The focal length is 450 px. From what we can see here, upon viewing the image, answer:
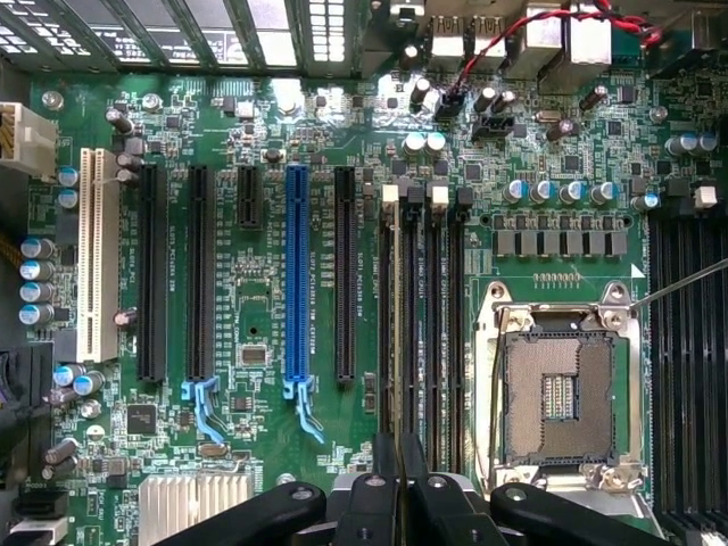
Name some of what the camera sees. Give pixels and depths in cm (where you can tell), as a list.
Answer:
- ram [398, 329]
- uncovered CPU socket [562, 393]: 20.1 cm

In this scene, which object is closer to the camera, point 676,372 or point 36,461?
point 36,461

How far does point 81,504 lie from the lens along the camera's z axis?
19.0cm

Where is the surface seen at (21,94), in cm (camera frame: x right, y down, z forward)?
(-14.8, -7.9, 19.1)

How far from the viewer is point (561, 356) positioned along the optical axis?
202 millimetres

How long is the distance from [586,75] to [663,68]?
4.5 cm

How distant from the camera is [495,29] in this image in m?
0.189

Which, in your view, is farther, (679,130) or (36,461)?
(679,130)

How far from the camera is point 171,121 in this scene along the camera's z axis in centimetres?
19.6

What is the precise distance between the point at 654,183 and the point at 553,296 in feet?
0.238

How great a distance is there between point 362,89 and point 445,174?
54mm

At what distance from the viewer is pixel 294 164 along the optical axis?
0.655ft

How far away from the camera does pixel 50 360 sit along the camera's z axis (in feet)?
0.618

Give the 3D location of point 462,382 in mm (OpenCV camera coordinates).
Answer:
(44, 46, 198)

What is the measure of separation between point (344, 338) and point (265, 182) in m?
0.077

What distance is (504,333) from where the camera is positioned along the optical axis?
0.200m

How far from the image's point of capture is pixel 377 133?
7.95 inches
